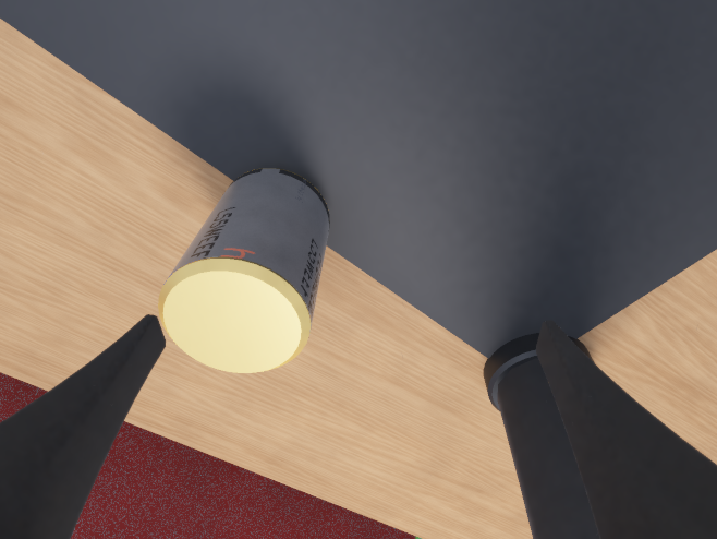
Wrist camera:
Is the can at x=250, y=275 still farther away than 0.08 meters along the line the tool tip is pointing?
No.

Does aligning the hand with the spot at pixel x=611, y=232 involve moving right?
Yes.

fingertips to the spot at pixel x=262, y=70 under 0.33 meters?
Yes.

